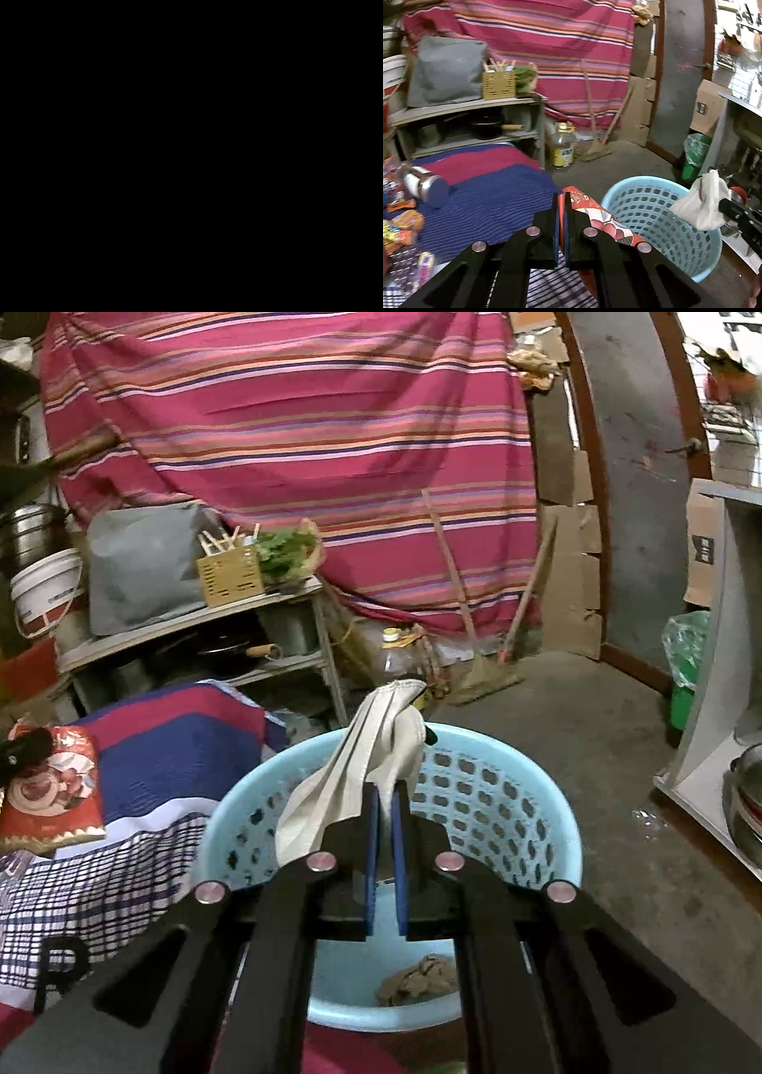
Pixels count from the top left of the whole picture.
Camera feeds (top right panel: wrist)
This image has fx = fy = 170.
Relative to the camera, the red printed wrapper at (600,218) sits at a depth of 12.3 centimeters.
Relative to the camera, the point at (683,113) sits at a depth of 128.0 centimeters.
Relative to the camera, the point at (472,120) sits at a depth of 74.6 centimeters.
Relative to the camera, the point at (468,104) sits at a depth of 64.6 centimeters.
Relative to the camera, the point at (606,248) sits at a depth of 6.5 centimeters.
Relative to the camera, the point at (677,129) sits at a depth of 137.5 centimeters.
